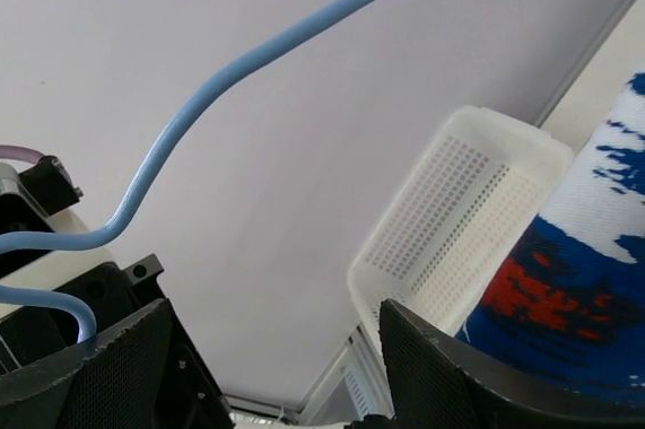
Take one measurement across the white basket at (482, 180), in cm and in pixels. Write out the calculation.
Actual size ≈ 36.3 cm
Edge pixels: (373, 341), (521, 122)
Size in pixels = √((521 − 373)² + (341 − 122)²) = 264 px
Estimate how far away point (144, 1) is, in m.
0.54
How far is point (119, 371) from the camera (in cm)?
9.9
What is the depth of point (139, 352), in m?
0.11
